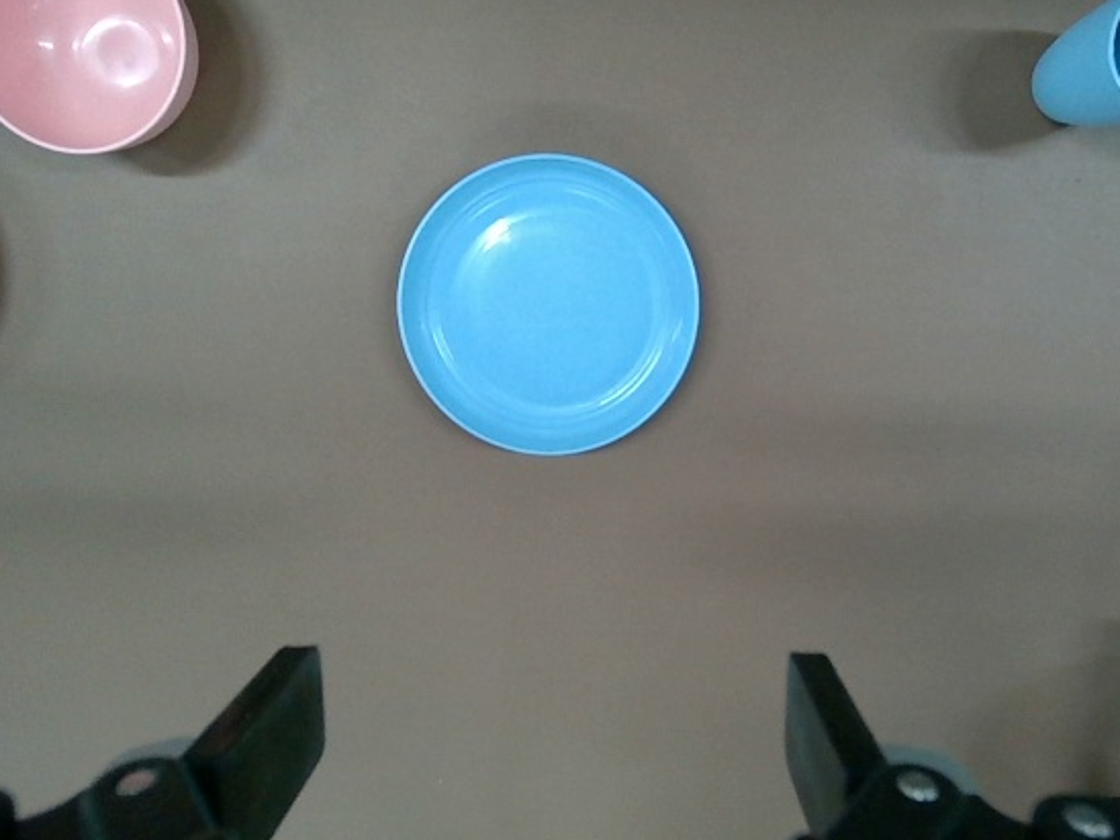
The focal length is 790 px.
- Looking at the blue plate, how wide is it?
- about 0.202 m
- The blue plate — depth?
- about 0.539 m
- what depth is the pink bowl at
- about 0.504 m
